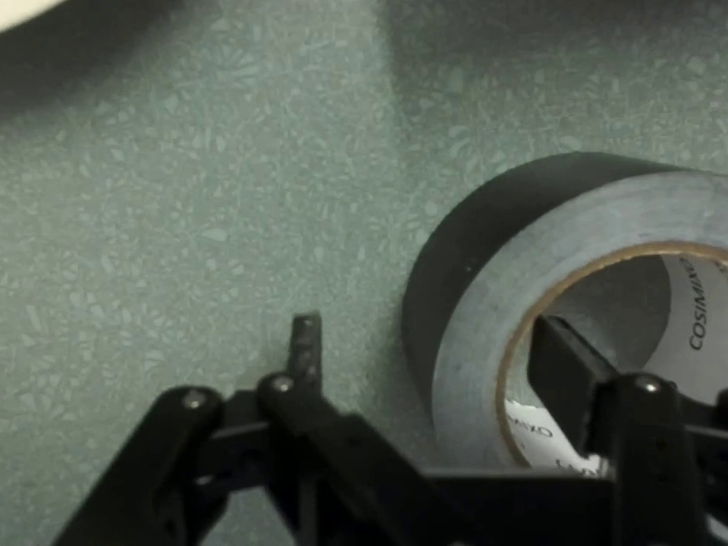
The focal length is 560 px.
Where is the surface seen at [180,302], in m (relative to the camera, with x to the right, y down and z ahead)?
(-0.065, 0.011, 0.192)

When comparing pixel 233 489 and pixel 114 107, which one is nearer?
pixel 233 489

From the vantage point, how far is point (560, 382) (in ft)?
0.486

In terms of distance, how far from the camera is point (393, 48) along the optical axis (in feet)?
0.569

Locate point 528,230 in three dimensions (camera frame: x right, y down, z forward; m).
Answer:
(0.041, -0.010, 0.142)

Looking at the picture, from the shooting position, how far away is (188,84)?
0.171 m

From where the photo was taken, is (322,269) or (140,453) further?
(322,269)

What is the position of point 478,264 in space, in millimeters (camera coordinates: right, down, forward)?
(30, -2, 148)

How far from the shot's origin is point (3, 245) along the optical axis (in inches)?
7.09

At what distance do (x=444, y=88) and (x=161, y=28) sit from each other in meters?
0.089

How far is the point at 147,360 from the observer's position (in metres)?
0.198

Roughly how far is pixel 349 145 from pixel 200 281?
0.227ft

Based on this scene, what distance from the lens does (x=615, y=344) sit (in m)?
0.211

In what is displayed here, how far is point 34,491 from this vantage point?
0.211 metres

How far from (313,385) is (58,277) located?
0.115 meters

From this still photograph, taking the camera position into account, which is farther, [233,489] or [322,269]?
[322,269]

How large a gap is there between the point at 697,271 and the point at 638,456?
4.41 inches

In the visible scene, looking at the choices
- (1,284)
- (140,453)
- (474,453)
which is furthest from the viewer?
(1,284)

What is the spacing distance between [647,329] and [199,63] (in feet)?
0.590

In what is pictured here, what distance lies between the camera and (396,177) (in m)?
0.186

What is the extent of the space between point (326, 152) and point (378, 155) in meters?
0.017

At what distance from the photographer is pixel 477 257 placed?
152 mm

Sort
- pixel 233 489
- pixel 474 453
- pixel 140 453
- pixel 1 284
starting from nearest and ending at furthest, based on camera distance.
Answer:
pixel 140 453, pixel 233 489, pixel 474 453, pixel 1 284
